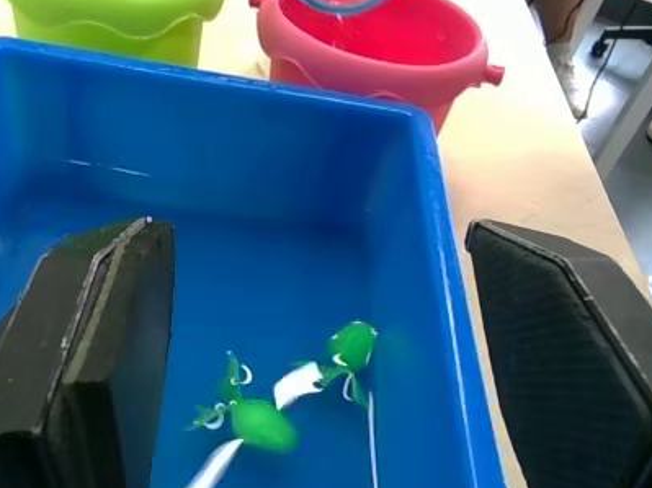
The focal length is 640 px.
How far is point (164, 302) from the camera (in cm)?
8.5
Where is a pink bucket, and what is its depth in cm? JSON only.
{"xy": [415, 49], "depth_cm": 37.2}
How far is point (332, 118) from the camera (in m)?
0.274
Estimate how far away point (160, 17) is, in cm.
31.1
